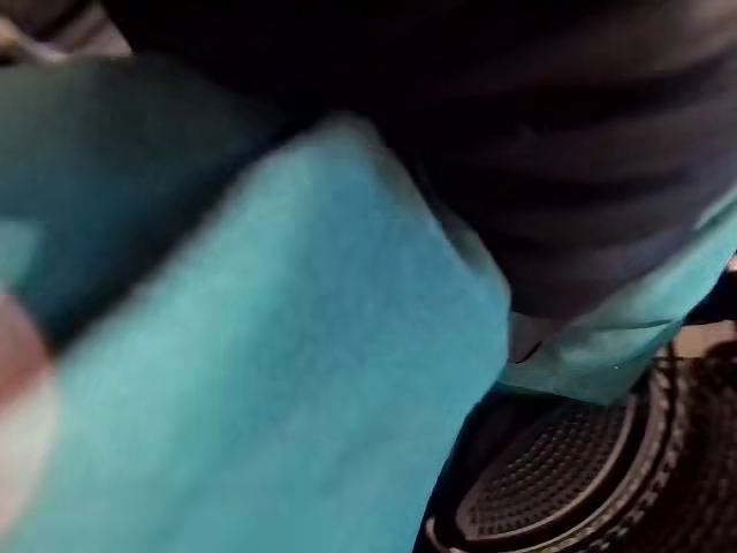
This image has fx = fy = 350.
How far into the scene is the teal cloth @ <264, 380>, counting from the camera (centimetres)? 6.0
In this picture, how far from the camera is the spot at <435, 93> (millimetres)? 54
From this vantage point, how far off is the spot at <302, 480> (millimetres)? 67
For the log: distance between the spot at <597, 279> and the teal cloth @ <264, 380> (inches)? 2.9
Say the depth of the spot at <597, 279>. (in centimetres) 7.8
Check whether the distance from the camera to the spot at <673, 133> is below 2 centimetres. No.
